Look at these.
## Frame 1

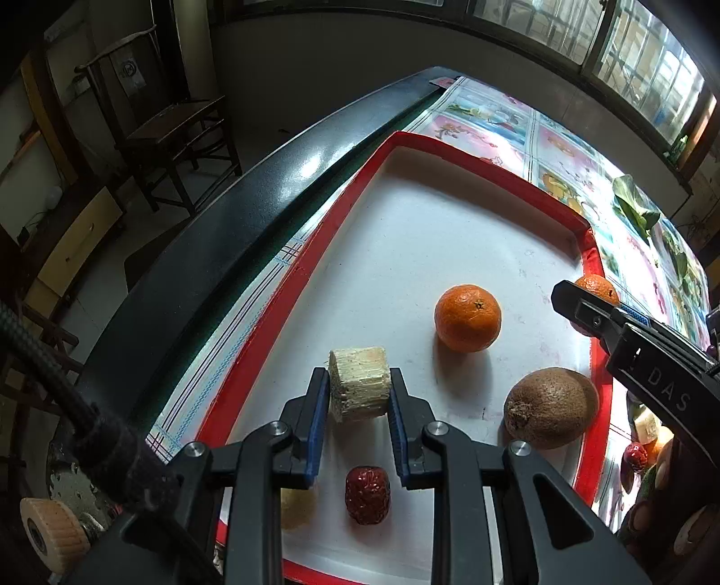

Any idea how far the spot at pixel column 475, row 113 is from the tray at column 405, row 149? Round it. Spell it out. twenty-two centimetres
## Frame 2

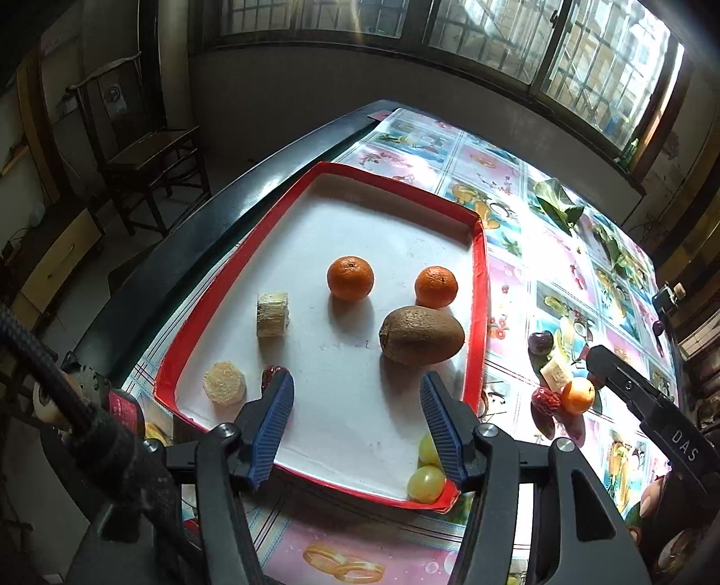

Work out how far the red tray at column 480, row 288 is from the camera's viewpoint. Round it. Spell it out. twenty-three centimetres
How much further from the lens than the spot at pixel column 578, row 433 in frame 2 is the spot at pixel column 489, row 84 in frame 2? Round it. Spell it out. sixty-three centimetres
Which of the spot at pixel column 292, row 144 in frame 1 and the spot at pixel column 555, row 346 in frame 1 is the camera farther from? the spot at pixel column 292, row 144 in frame 1
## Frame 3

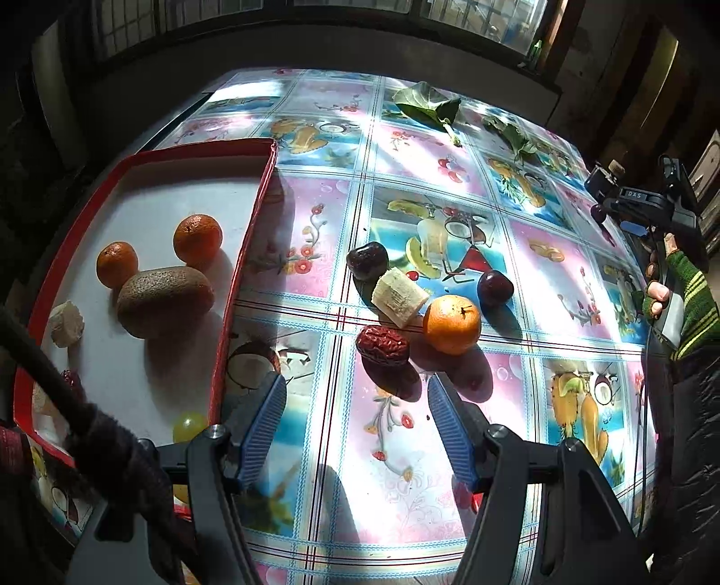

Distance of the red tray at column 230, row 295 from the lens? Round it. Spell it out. fourteen centimetres
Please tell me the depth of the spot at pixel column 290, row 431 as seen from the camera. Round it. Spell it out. fourteen centimetres
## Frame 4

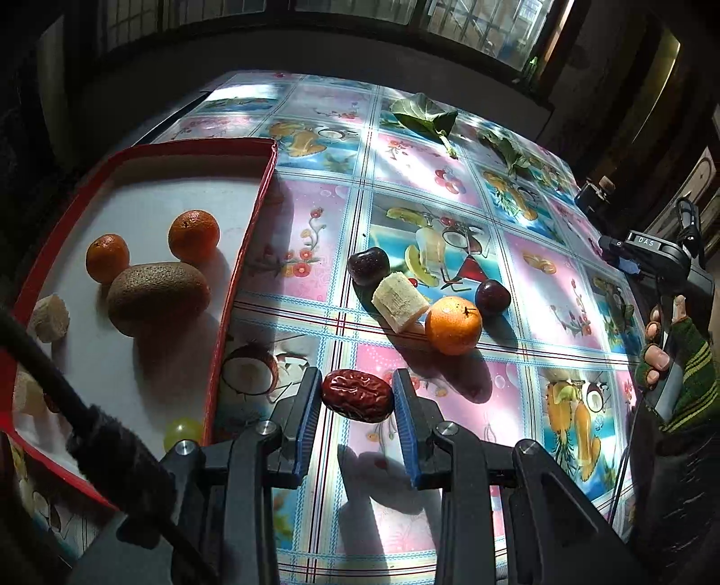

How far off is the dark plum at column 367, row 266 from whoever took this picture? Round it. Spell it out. seventeen centimetres
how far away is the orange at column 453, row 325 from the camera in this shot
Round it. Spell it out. fifteen centimetres
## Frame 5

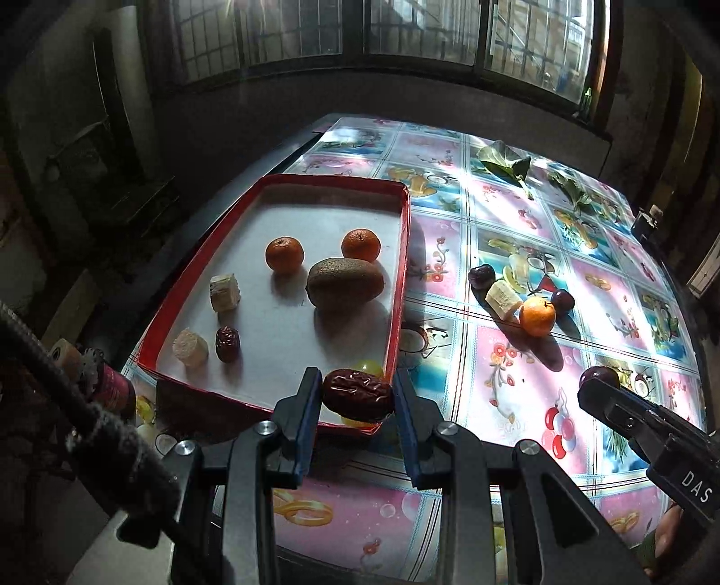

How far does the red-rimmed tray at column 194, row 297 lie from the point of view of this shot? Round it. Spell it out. twenty-four centimetres
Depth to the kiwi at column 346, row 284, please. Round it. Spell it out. twenty centimetres
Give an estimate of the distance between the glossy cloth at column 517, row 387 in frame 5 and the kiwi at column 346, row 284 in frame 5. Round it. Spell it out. sixteen centimetres
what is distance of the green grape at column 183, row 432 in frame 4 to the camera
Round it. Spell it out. ten centimetres
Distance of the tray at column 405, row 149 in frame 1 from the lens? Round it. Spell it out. twenty-one centimetres
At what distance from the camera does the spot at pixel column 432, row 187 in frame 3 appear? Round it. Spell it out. twenty-five centimetres
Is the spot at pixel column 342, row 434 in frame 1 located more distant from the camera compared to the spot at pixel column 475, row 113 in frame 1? no
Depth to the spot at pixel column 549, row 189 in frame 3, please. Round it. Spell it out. thirty-one centimetres
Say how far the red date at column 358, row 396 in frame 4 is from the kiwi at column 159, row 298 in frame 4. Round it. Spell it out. eleven centimetres
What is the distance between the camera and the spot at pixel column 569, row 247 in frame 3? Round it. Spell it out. twenty-five centimetres
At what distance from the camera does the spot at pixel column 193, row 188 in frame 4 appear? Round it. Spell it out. twenty centimetres
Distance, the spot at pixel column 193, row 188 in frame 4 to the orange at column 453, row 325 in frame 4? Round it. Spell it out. twenty-four centimetres
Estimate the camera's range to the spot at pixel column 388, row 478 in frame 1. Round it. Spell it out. eleven centimetres
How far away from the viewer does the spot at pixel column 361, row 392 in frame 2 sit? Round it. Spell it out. eighteen centimetres
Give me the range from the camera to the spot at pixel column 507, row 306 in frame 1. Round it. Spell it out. sixteen centimetres
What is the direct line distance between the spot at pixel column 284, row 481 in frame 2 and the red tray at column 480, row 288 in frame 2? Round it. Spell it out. twenty-two centimetres
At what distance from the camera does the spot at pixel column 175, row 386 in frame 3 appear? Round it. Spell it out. thirteen centimetres
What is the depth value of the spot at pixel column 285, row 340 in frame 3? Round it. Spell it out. sixteen centimetres
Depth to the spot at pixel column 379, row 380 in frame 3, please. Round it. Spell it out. sixteen centimetres
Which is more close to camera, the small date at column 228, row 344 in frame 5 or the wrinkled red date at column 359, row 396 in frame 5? the wrinkled red date
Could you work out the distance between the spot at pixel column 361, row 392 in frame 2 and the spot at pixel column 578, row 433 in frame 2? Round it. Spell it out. twenty-two centimetres
